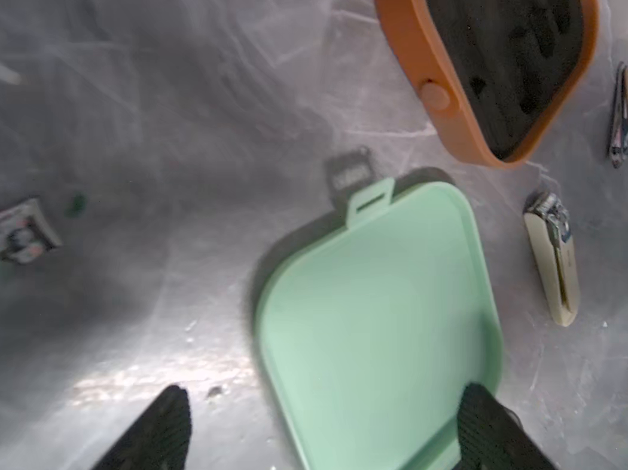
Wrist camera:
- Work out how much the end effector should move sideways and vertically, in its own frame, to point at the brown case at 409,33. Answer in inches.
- Move the gripper 1.1 inches to the right and 2.6 inches up.
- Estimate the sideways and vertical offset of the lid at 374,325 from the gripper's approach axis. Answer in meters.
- In the gripper's frame, pointing the fingers straight at the lid at 374,325 calls for a shift of 0.017 meters to the right and 0.036 meters down.
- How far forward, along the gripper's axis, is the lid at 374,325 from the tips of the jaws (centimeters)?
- The lid at 374,325: 5.8 centimeters.
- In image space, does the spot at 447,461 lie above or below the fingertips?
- The spot at 447,461 appears below the fingertips in the shot.
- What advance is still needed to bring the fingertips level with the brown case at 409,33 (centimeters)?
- 8.5 centimeters ahead.
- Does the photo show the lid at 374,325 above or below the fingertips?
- The lid at 374,325 appears above the fingertips in the photo.
